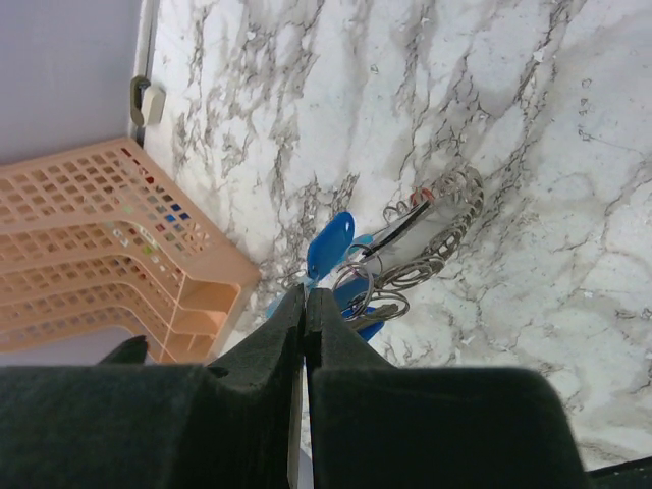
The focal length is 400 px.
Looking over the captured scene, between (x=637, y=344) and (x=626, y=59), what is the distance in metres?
0.22

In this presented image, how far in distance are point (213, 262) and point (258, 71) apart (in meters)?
0.26

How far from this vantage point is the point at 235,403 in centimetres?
4.4

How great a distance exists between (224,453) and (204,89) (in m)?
0.52

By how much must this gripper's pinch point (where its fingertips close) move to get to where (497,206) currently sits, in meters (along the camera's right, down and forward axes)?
(0.153, -0.053, 0.195)

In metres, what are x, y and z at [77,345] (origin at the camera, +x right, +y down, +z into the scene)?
(-0.472, 0.188, 0.750)

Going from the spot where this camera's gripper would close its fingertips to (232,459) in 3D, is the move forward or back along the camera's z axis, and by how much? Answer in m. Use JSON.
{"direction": "back", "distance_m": 0.105}

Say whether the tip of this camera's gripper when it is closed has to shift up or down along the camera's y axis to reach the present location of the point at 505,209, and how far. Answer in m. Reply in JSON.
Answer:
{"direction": "up", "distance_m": 0.050}

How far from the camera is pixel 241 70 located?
445 mm

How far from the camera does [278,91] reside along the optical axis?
42.8 cm

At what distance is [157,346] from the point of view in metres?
0.76

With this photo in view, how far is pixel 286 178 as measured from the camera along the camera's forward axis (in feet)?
1.56

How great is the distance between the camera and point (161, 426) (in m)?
0.03

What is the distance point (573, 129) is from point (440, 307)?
211 mm

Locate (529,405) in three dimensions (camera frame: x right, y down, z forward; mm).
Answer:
(16, 13, 32)

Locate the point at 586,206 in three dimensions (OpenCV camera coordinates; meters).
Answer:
(0.198, -0.031, 0.304)

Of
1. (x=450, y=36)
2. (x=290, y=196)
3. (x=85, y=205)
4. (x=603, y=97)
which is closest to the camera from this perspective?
(x=603, y=97)

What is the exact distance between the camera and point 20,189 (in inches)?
20.10

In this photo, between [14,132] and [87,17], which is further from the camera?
[14,132]

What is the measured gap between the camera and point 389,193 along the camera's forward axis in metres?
0.40

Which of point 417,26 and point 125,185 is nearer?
point 417,26

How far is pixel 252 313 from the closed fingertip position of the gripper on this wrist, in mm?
523

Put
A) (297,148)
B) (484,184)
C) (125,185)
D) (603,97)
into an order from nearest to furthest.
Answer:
(603,97) → (484,184) → (297,148) → (125,185)

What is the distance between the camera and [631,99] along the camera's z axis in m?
0.26

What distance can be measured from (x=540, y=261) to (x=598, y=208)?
0.06m

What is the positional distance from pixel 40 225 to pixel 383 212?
42.2 cm

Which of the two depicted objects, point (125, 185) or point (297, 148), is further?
point (125, 185)
